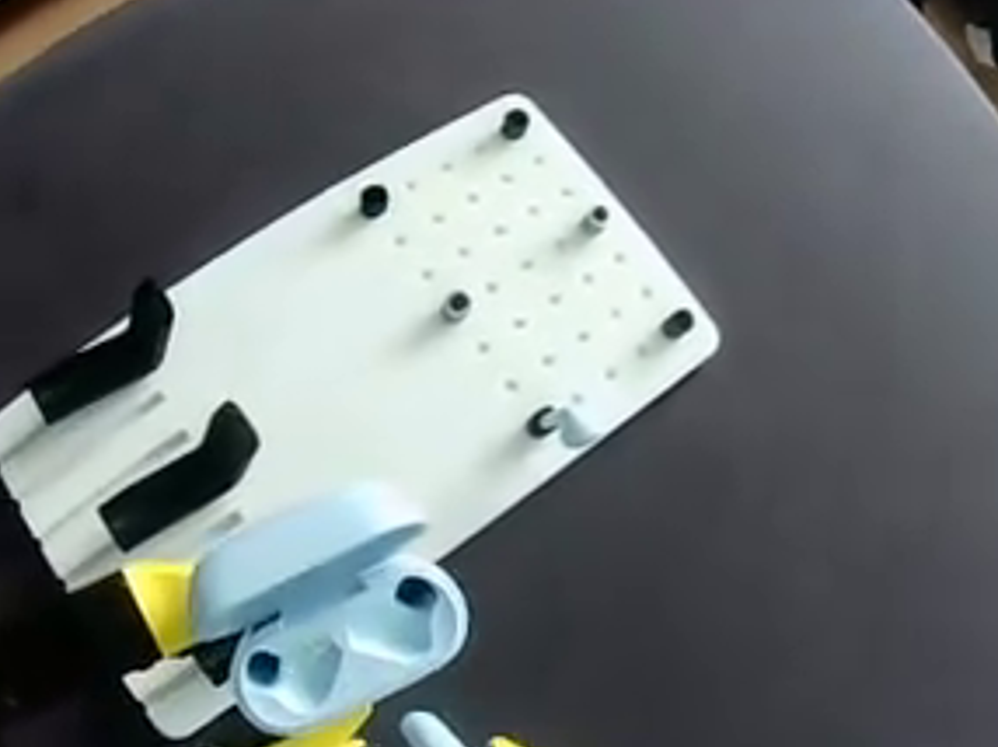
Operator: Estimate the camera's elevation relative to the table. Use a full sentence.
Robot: The lens's height over the table is 29.8 cm.
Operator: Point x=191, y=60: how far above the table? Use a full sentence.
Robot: Measured up from the table, point x=191, y=60 is at 0.0 cm.
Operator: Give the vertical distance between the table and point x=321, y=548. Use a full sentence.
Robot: Measured up from the table, point x=321, y=548 is at 16.7 cm.
